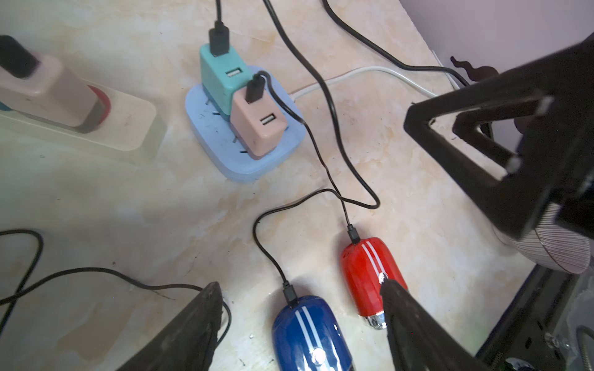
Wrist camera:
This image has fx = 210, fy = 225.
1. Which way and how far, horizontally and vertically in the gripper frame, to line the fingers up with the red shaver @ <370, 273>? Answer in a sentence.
The gripper should go 0.065 m to the right and 0.070 m down.
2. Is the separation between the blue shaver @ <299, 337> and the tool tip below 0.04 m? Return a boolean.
false
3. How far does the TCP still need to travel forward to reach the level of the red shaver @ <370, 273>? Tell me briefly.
It's 0.071 m.
